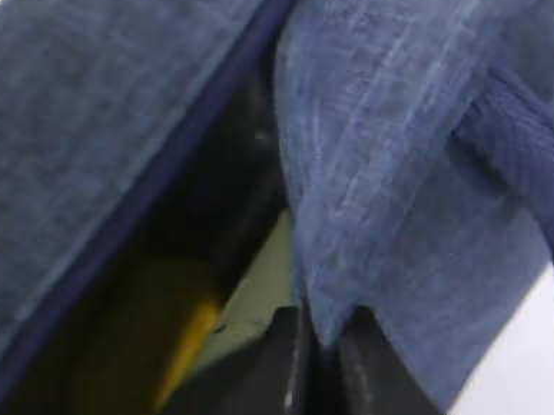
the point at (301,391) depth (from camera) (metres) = 0.091
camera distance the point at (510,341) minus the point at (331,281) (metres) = 0.257
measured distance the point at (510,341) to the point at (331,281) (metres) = 0.287
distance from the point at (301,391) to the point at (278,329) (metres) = 0.017
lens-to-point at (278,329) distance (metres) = 0.107
